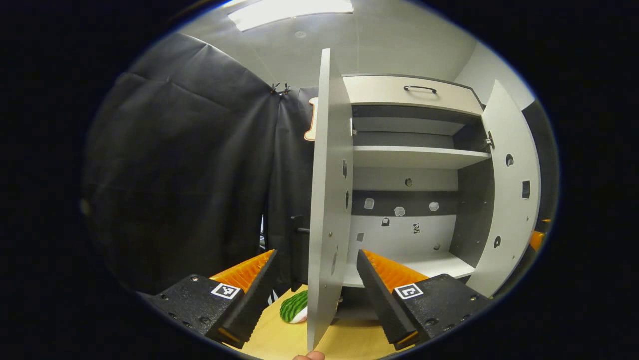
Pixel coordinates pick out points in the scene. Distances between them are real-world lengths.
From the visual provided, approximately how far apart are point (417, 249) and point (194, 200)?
0.881 metres

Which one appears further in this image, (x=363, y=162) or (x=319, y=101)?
(x=363, y=162)

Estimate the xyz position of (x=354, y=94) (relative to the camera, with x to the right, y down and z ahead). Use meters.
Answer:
(0.111, -0.329, 0.445)

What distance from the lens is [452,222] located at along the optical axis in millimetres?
498

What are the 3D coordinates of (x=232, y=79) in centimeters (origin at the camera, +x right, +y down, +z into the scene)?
(-39.1, -51.5, 48.6)

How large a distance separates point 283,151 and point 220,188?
41.1 centimetres

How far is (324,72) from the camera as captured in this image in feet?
0.611

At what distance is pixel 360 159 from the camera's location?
53.0 cm

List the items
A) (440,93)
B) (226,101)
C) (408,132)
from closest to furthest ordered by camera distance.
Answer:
1. (440,93)
2. (226,101)
3. (408,132)

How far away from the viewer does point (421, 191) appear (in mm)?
568

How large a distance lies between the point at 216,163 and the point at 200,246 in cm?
34.3

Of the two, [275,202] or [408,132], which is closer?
[408,132]

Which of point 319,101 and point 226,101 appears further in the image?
point 226,101

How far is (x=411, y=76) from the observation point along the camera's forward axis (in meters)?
0.391

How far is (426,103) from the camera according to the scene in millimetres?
363

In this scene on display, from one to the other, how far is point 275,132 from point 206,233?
658mm

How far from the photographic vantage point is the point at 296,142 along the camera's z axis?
0.808 m

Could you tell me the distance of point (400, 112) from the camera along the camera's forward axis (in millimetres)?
444

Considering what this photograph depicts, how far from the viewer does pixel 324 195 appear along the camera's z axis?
162 millimetres

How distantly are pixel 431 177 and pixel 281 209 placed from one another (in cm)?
71.7

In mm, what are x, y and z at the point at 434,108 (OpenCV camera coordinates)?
(367, -270, 362)

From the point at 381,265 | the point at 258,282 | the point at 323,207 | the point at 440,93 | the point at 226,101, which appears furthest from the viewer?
the point at 226,101

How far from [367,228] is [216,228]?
0.599 meters
